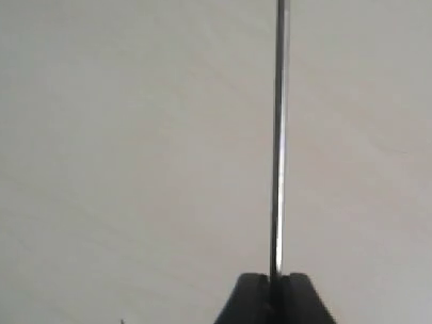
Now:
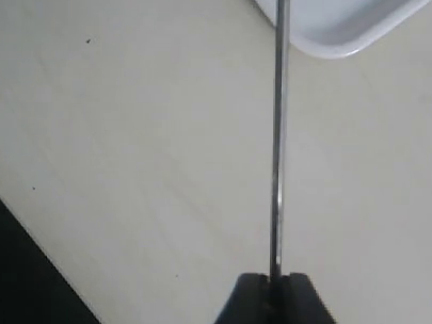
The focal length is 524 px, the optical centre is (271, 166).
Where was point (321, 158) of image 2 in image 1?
[93, 69]
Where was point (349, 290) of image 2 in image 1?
[163, 190]
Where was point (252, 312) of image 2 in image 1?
on the gripper
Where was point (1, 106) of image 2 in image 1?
out of view
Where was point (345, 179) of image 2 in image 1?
[124, 84]
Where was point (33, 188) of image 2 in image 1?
out of view
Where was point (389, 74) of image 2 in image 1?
out of view
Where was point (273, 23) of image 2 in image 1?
out of view
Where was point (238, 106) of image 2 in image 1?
out of view
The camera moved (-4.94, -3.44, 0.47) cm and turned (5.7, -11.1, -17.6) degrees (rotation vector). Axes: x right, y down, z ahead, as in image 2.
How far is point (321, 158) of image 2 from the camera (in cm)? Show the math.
In image 1: (93, 69)
Lens distortion: small
Without the rotation = (93, 69) rotated by (-5.7, 11.1, 17.6) degrees = (228, 93)
Disparity in x = 228 − 321 = -93 px
Pixels from centre = 228 − 271 = -43 px
Depth = (focal length × move right − pixels from centre × move ahead) ÷ disparity = (524 × (-4.94) − (-43) × 0.47) ÷ (-93) = (-2588.56 − (-20.21)) ÷ (-93) = -2568.35 ÷ (-93) = 27.6 cm
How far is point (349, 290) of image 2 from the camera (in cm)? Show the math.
In image 1: (163, 190)
Lens distortion: small
Without the rotation = (163, 190) rotated by (-5.7, 11.1, 17.6) degrees = (254, 223)
Disparity in x = 254 − 349 = -95 px
Pixels from centre = 254 − 271 = -17 px
Depth = (focal length × move right − pixels from centre × move ahead) ÷ disparity = (524 × (-4.94) − (-17) × 0.47) ÷ (-95) = (-2588.56 − (-7.99)) ÷ (-95) = -2580.57 ÷ (-95) = 27.2 cm
